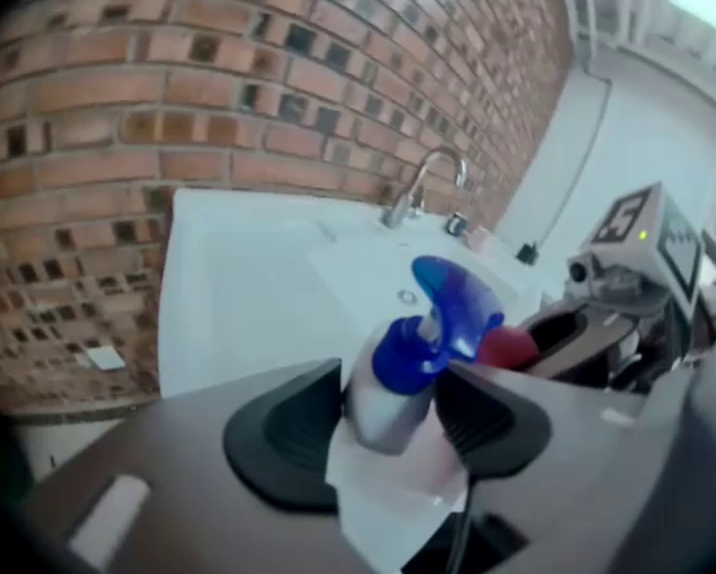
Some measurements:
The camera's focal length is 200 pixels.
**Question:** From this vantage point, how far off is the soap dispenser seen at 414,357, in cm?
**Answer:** 7.6 cm

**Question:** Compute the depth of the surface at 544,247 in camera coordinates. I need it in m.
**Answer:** 1.100 m

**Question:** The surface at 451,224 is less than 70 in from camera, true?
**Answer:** yep

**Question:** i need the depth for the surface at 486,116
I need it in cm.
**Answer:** 50.4 cm

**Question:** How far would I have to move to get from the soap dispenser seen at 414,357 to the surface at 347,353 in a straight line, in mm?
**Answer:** 177 mm

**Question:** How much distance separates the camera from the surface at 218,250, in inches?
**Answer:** 10.7 in

